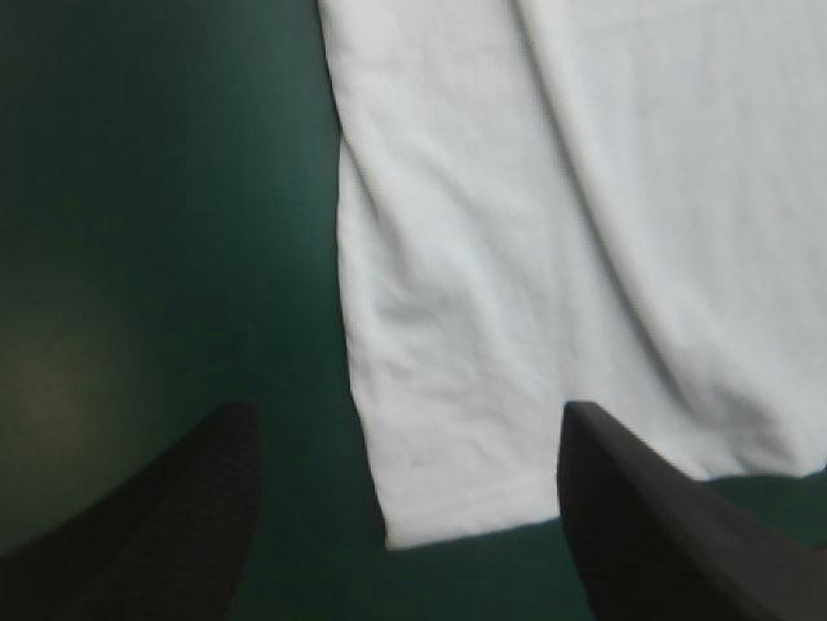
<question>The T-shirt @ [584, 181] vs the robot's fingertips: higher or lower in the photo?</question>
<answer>higher</answer>
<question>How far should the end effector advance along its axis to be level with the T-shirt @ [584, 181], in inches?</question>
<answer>6.3 inches</answer>
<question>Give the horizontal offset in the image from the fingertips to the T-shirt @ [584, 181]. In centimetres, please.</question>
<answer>7.3 centimetres to the right</answer>
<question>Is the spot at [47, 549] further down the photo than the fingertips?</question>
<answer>yes</answer>
